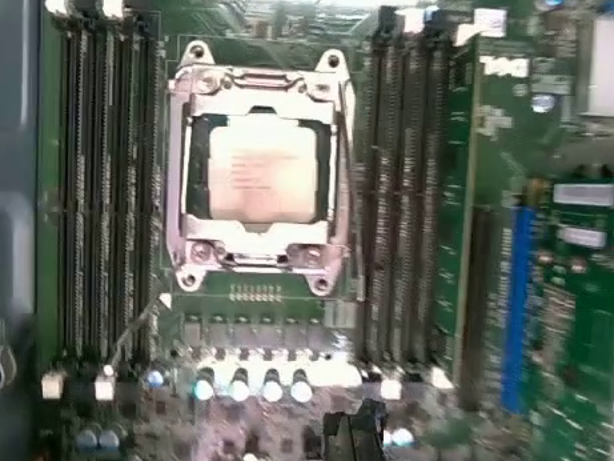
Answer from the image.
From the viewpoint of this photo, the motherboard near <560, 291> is 0.198 metres away.
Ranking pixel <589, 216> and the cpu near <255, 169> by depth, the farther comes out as the cpu near <255, 169>.
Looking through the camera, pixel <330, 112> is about 0.217 metres away.
